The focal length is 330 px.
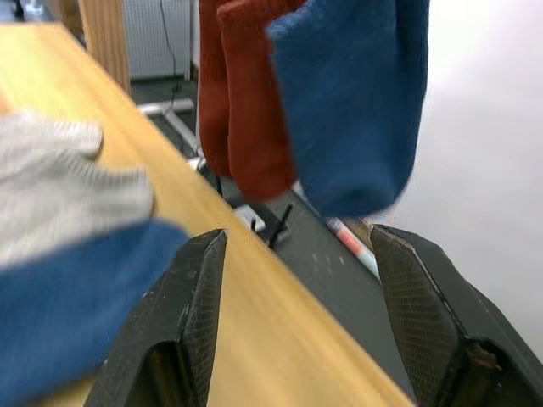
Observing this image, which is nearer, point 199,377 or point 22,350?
point 199,377

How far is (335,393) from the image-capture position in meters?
0.180

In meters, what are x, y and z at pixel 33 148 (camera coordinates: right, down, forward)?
(-0.195, -0.041, 0.270)

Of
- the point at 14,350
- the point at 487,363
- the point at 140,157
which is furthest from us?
the point at 140,157

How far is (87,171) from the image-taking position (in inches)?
10.26

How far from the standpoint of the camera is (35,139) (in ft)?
0.922

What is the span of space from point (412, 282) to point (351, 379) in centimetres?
14.2

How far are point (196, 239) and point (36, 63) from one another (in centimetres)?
45.7

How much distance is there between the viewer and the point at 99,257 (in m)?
0.201

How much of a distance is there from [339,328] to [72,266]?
0.167 m

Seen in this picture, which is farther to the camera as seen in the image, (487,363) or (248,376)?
(248,376)

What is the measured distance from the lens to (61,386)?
0.157 meters

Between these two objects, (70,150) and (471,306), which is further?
(70,150)

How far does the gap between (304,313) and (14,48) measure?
487 mm

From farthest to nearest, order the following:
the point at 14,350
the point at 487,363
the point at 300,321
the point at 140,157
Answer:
the point at 140,157, the point at 300,321, the point at 14,350, the point at 487,363

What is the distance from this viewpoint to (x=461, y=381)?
0.060 metres

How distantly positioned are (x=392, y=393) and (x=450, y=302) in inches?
6.22

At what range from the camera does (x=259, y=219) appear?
40.97 inches

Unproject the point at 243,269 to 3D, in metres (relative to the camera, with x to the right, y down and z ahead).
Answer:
(-0.018, 0.049, 0.230)

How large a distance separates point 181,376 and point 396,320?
5.4 cm

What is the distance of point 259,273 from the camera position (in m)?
0.230

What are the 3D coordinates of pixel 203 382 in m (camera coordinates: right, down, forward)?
(-0.014, 0.039, 0.069)

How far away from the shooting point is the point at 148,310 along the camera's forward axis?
0.063 metres
